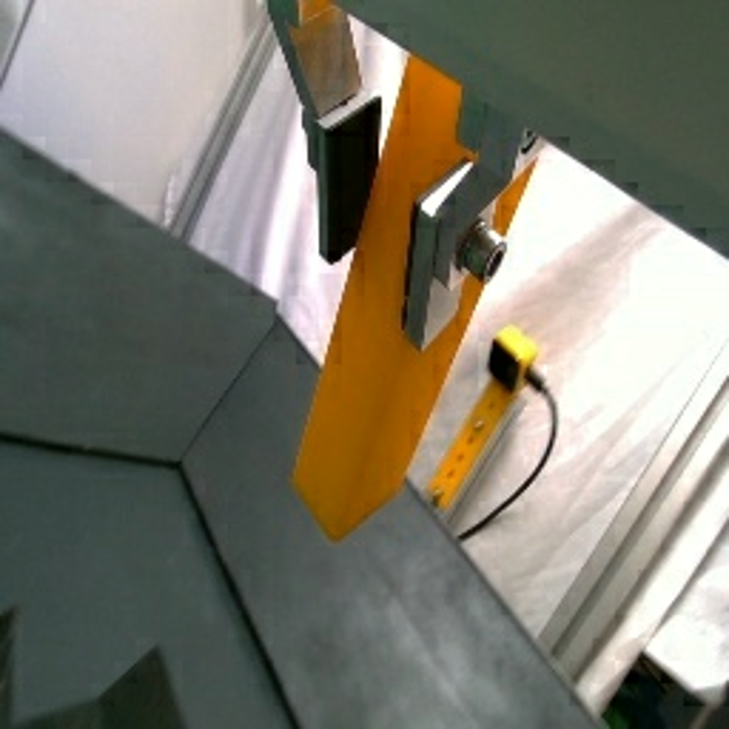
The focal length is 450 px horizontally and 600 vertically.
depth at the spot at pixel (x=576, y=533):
0.49 metres
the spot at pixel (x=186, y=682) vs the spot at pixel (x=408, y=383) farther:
the spot at pixel (x=186, y=682)
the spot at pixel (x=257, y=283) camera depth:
0.89 metres
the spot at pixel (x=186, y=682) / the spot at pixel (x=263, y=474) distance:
0.20 metres
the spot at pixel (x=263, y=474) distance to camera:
0.51 metres
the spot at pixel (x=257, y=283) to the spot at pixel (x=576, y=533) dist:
0.65 metres
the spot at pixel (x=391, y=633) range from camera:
0.41 metres
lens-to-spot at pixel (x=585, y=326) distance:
0.54 metres
